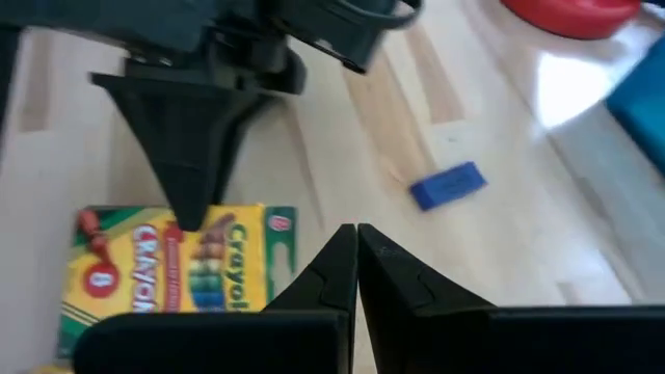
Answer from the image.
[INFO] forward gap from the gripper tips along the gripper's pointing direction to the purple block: 11.6 cm
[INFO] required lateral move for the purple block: Right
